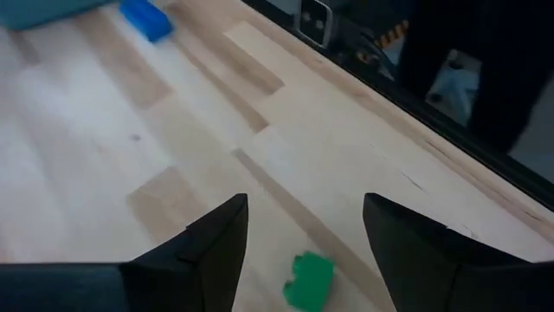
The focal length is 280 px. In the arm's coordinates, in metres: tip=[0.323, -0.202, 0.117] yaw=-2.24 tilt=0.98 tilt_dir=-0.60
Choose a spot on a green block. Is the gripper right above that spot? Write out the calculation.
Green block: at (309, 280)
Spot straight below the gripper: (310, 262)
Gap right in the picture ≈ -0.001 m
Gap up in the picture ≈ -0.010 m
Picture right, in the arm's axes = (cos(yaw), sin(yaw)) = (cos(-2.24), sin(-2.24)) = (-0.620, -0.784)
Picture up, in the arm's axes = (-sin(yaw), cos(yaw)) = (0.784, -0.620)
Move = gap right × picture right + gap up × picture up = -0.001 × (-0.620, -0.784) + (-0.010) × (0.784, -0.620) = (-0.007, 0.007) m
Target = tip + move = (0.323, -0.202) + (-0.007, 0.007) = (0.316, -0.195) m
Length of the move = √((-0.007)² + 0.007²) = 0.010 m
Lined up (within 0.02 m)? 0.010 < 0.02, so yes
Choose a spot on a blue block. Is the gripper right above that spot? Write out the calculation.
Blue block: at (145, 20)
Spot straight below the gripper: (310, 262)
Gap right in the picture ≈ -0.171 m
Gap up in the picture ≈ 0.271 m
Picture right, in the arm's axes = (cos(yaw), sin(yaw)) = (cos(-2.24), sin(-2.24)) = (-0.620, -0.784)
Picture up, in the arm's axes = (-sin(yaw), cos(yaw)) = (0.784, -0.620)
Move = gap right × picture right + gap up × picture up = -0.171 × (-0.620, -0.784) + 0.271 × (0.784, -0.620) = (0.318, -0.034) m
Target = tip + move = (0.323, -0.202) + (0.318, -0.034) = (0.641, -0.236) m
Length of the move = √(0.318² + (-0.034)²) = 0.320 m
Lined up (within 0.02 m)? 0.320 ≥ 0.02, so no
